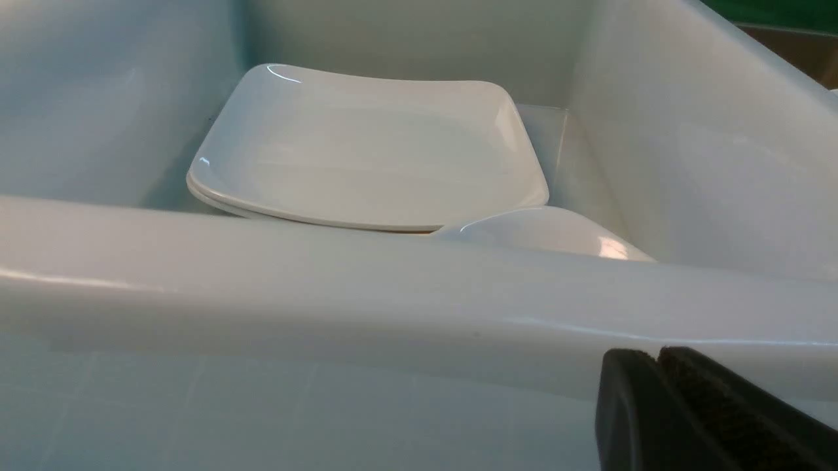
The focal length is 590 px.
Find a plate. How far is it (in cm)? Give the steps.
Location: (336, 149)
Endpoints: (206, 136), (538, 165)
Span in the image = √((538 − 206)² + (165 − 136)²) = 333 px
True span ≈ 23.6 cm
Distance = focal length × true span ÷ span in the image = 590 × 23.6 ÷ 333 = 41.8 cm
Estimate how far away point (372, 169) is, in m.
0.425
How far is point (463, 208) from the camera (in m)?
0.394
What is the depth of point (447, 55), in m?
0.563
